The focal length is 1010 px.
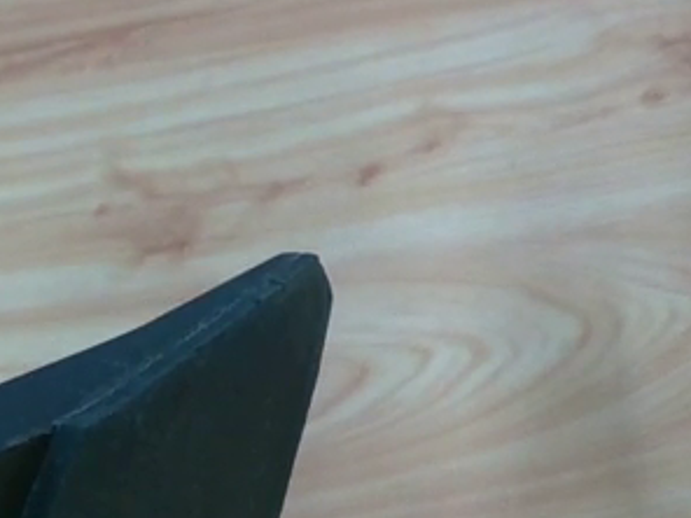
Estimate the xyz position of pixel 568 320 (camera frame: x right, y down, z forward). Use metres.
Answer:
(0.066, 0.019, 0.301)

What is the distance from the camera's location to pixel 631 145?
1.021 ft

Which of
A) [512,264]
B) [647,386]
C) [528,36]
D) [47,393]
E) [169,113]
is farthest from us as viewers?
[169,113]

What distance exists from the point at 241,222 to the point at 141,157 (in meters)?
0.047

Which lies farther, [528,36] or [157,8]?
[157,8]

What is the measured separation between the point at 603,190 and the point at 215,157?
0.435 ft

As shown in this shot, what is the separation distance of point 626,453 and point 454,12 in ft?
0.532

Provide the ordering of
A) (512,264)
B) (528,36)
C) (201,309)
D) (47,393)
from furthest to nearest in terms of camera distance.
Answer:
(528,36) > (512,264) > (201,309) > (47,393)

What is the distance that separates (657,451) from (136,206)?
191 mm

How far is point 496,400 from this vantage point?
11.85 inches

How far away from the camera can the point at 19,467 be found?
0.086 m

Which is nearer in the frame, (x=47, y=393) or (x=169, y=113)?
(x=47, y=393)

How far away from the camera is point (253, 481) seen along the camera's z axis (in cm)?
13.2

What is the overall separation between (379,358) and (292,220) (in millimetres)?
57

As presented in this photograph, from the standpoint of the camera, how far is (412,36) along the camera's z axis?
0.352 m

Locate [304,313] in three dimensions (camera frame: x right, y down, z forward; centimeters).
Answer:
(-0.5, 0.8, 14.9)

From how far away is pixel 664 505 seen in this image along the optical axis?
274mm

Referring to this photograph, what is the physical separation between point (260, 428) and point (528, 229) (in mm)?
195

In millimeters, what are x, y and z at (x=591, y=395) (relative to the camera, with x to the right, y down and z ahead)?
(71, 40, 291)

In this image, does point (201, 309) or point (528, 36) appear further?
point (528, 36)

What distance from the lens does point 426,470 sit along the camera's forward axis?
30.2cm

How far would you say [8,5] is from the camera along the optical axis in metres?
0.415

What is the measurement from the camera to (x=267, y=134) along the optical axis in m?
0.358
